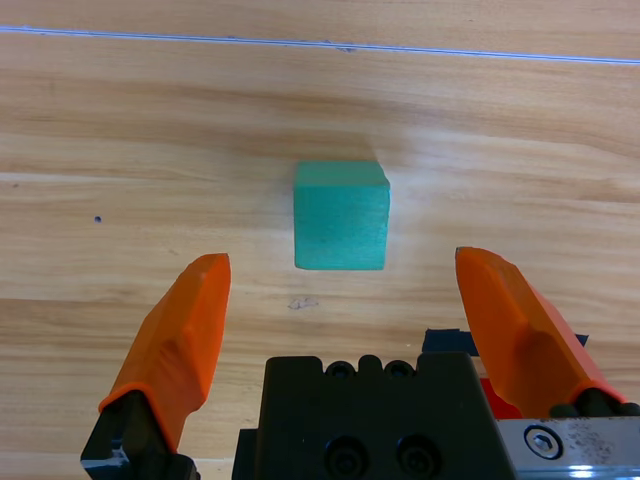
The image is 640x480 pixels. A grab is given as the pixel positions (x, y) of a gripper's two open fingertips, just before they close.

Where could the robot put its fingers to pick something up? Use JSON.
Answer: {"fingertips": [[275, 205], [400, 206]]}

